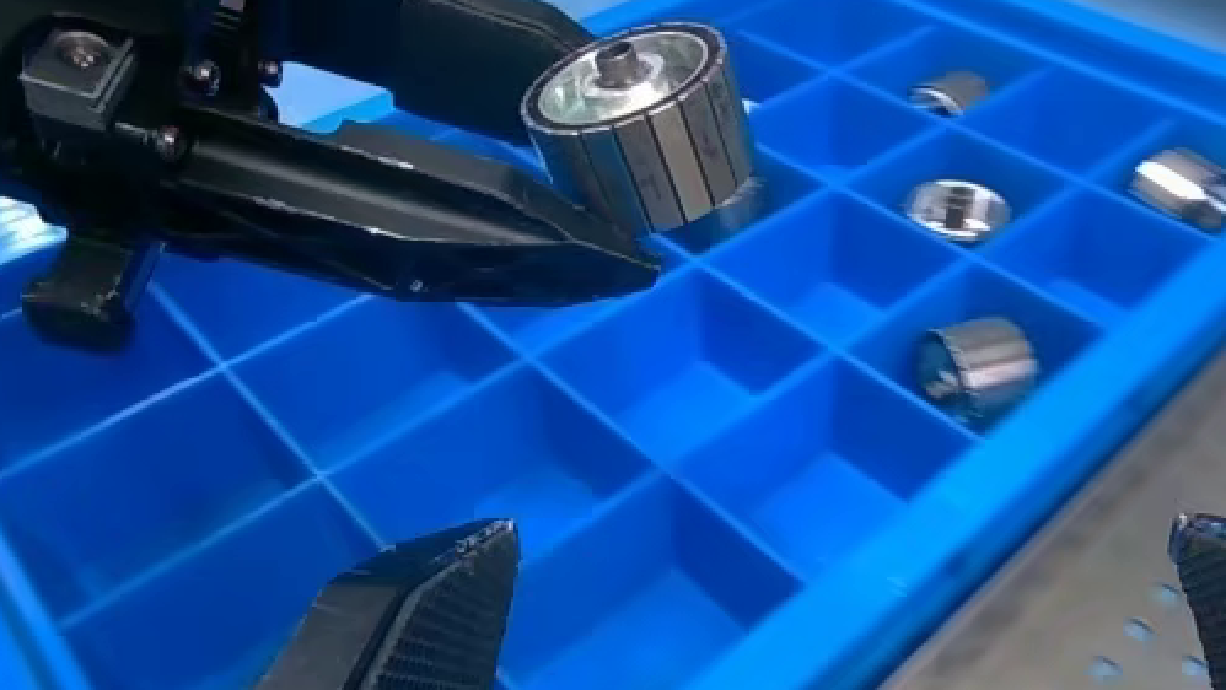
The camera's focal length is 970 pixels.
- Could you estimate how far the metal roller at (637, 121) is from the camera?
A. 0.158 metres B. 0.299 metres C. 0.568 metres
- A
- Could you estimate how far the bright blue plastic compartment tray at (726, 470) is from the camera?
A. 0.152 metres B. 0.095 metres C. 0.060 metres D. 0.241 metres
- D
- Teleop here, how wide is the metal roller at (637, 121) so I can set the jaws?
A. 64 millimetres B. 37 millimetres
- B
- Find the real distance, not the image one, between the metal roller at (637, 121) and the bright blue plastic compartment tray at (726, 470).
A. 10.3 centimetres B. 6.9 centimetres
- A
